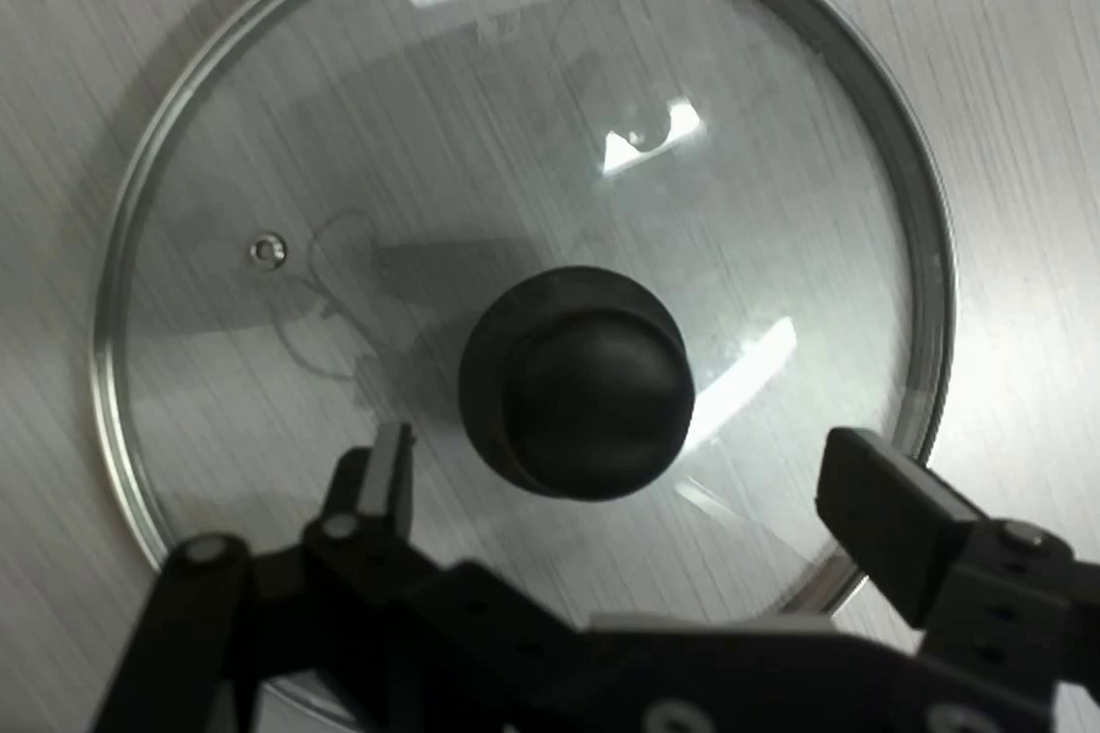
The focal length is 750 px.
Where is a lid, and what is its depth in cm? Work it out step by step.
Position in the image: (424, 151)
Edge pixels: (98, 312), (950, 312)
Span in the image = 950 - 98 = 852 px
Actual span ~ 24.9 cm
Depth = focal length * actual span / span in the image = 750 * 24.9 / 852 = 21.9 cm
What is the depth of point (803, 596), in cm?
24.4
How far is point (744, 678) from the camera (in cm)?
8.9
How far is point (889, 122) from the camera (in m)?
0.217
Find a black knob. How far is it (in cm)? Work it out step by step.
Position in the image: (573, 373)
Edge pixels: (459, 384), (692, 384)
Span in the image = 692 - 459 = 233 px
Actual span ~ 5.4 cm
Depth = focal length * actual span / span in the image = 750 * 5.4 / 233 = 17.4 cm
